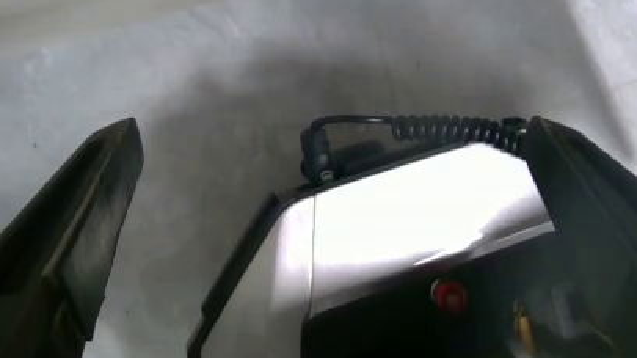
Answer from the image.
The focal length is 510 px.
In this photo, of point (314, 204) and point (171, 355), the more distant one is point (171, 355).
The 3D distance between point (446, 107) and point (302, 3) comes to 233 millimeters.
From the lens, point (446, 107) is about 685 millimeters away.
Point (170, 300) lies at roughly 654 millimeters from the camera.
